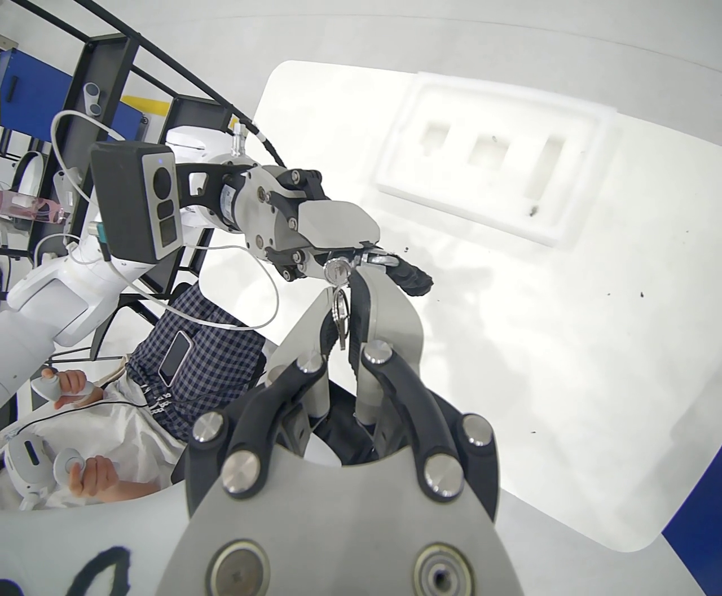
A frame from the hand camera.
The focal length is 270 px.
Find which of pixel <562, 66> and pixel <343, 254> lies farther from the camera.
pixel <562, 66>
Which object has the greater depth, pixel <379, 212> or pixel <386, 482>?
pixel <379, 212>
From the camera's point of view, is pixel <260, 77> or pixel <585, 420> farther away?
pixel <260, 77>
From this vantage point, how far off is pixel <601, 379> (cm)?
36.8
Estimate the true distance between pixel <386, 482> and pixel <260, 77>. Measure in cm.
184.6
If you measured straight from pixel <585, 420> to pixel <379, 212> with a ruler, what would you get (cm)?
47.2
